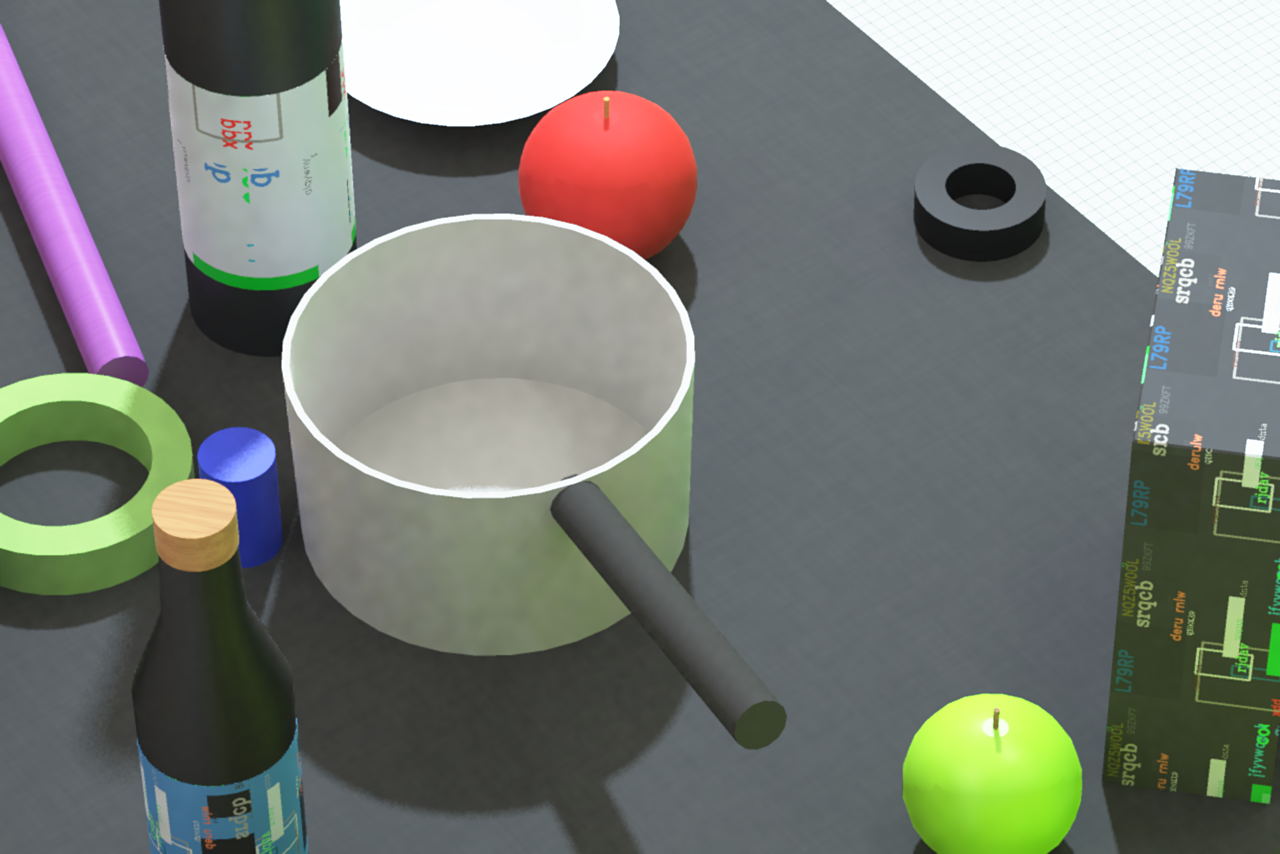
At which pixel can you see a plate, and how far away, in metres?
(473,55), 2.237 metres

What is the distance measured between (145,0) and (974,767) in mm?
659

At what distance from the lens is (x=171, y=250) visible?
2147 millimetres

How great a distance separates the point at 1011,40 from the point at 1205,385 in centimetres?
182.1

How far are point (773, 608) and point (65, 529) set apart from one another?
29.7cm

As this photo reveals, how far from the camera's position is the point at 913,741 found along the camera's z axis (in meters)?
1.870

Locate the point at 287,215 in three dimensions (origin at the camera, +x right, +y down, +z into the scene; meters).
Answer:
(-0.151, -0.091, 2.041)

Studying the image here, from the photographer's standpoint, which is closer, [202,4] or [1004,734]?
[1004,734]

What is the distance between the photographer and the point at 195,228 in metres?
2.062

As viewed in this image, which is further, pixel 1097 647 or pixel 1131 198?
pixel 1131 198

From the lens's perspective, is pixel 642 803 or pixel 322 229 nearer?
pixel 642 803

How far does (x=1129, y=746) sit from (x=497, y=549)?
0.265 meters

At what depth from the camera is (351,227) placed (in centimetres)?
208.3

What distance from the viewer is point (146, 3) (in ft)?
7.456

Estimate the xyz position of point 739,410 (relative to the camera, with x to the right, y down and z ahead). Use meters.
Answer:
(0.043, -0.007, 2.070)

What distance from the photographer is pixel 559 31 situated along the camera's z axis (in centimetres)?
224.5

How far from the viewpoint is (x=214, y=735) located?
1.747 m

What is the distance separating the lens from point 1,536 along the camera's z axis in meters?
1.985
